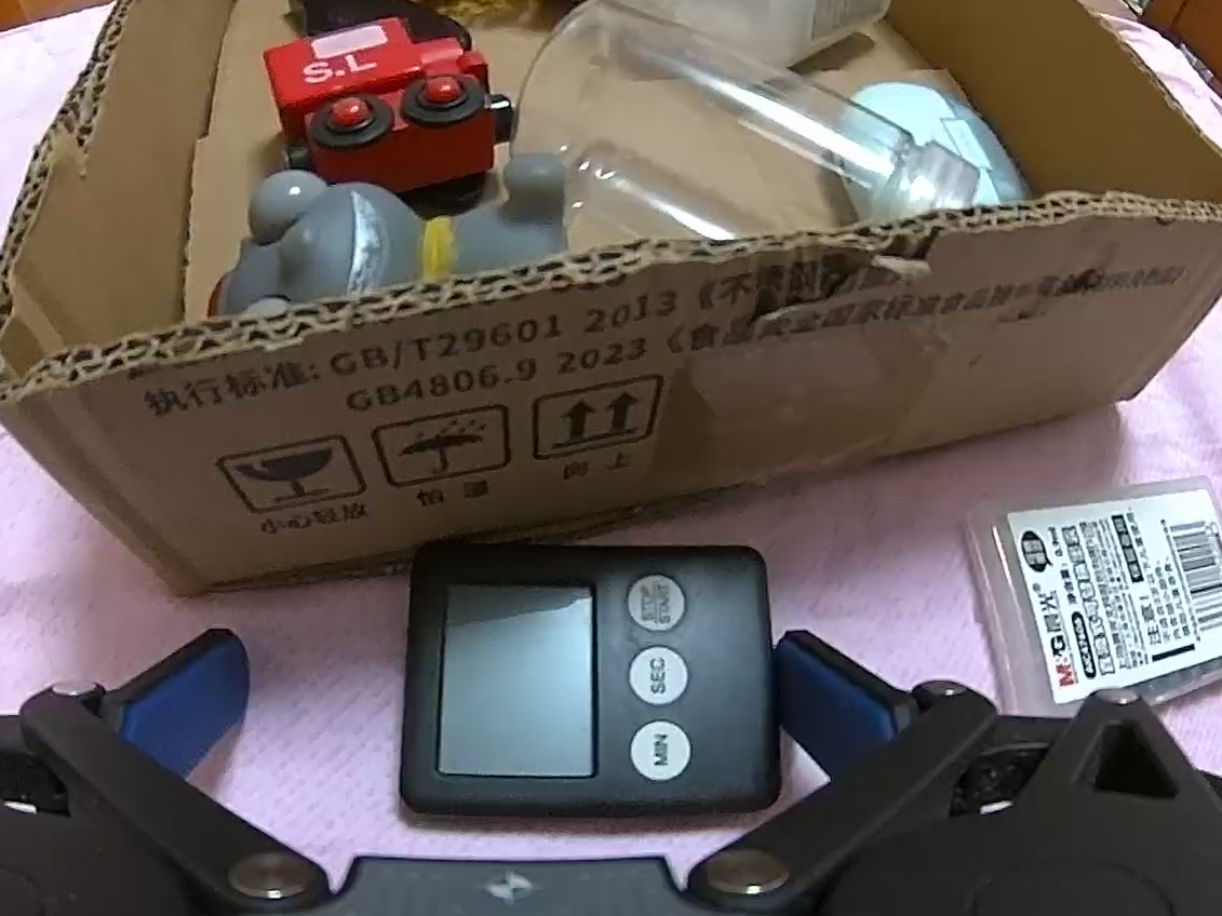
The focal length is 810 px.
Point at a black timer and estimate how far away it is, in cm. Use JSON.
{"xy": [589, 678], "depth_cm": 13.3}
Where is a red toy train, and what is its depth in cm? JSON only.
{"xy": [384, 104], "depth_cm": 16.3}
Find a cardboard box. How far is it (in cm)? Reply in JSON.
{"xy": [627, 412], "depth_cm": 12.4}
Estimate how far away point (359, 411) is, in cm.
11.0
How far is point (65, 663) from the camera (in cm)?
14.7
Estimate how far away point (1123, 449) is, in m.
0.17
